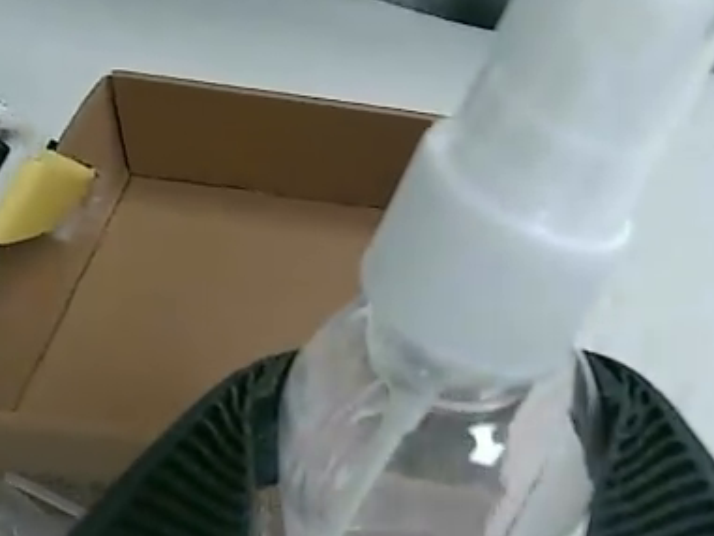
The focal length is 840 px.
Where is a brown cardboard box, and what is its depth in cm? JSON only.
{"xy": [216, 242], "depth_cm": 34.4}
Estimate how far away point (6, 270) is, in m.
0.273
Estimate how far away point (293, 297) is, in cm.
33.0
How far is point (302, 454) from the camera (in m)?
0.118
